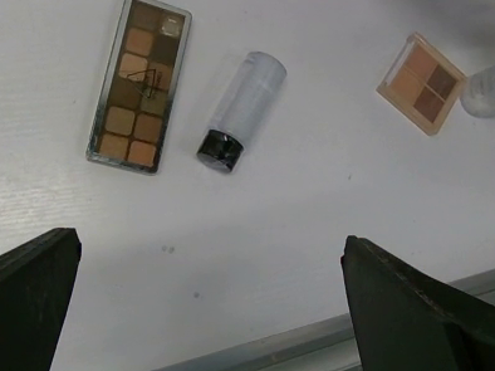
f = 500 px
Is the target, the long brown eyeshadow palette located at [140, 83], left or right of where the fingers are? left
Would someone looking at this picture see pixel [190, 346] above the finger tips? no
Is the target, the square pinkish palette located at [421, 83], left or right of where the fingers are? right
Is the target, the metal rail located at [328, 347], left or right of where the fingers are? right
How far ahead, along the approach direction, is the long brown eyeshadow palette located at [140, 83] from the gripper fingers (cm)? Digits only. 21
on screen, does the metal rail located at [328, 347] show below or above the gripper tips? below
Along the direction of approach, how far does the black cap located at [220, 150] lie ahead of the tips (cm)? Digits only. 16
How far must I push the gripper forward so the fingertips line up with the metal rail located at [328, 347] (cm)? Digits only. 7
